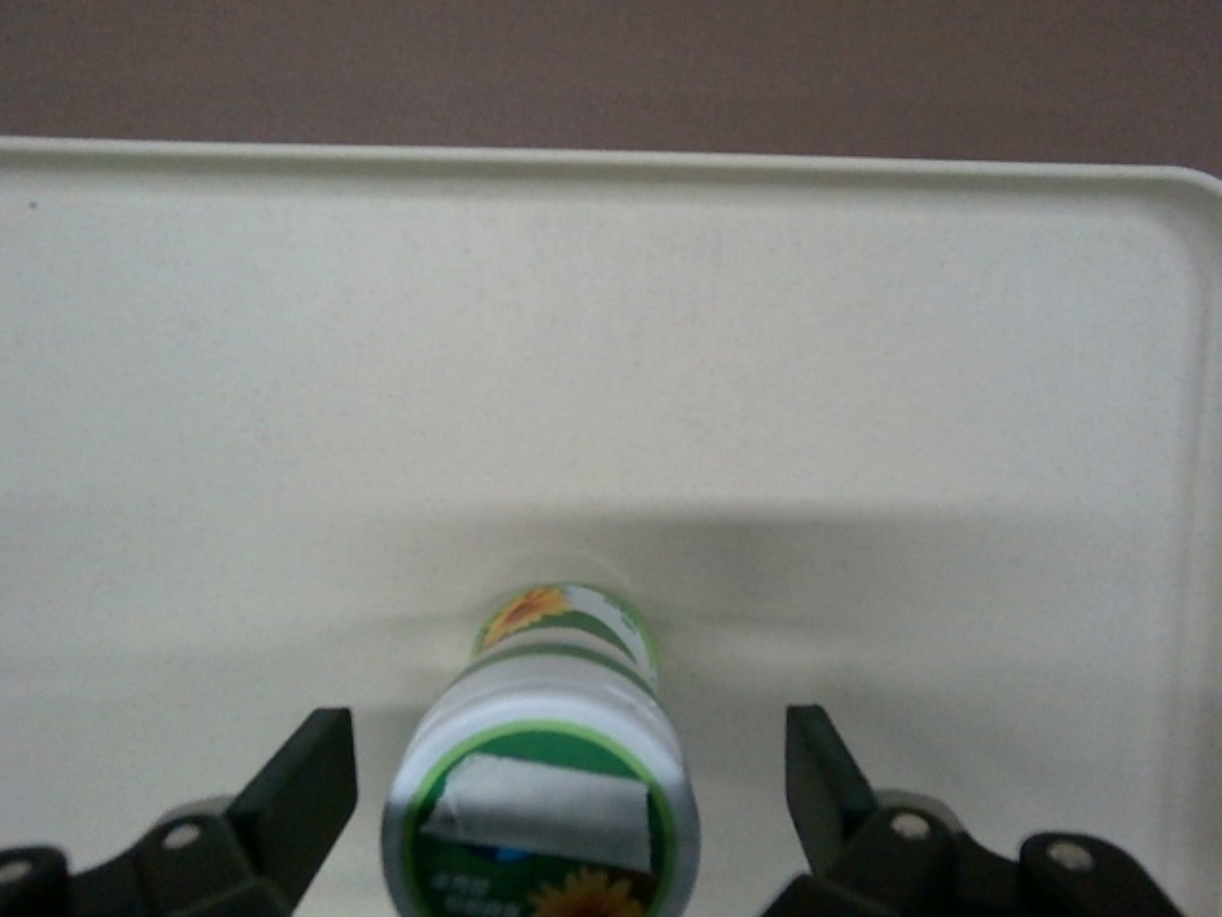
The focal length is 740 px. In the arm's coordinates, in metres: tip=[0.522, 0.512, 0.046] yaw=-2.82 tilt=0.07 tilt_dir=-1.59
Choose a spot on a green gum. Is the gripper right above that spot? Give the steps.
Green gum: pixel (547, 793)
Spot straight below the gripper: (573, 712)
Gap right in the image ≈ -0.003 m
Gap up in the image ≈ 0.002 m
Image right, in the arm's axes = (cos(yaw), sin(yaw)) = (cos(-2.82), sin(-2.82)) = (-0.949, -0.316)
Image up, in the arm's axes = (-sin(yaw), cos(yaw)) = (0.316, -0.949)
Move = gap right × image right + gap up × image up = -0.003 × (-0.949, -0.316) + 0.002 × (0.316, -0.949) = (0.003, -0.001) m
New position = tip + move = (0.522, 0.512) + (0.003, -0.001) = (0.525, 0.511) m
Distance to move = √(0.003² + (-0.001)²) = 0.003 m
Lined up (within 0.02 m)? 0.003 < 0.02, so yes
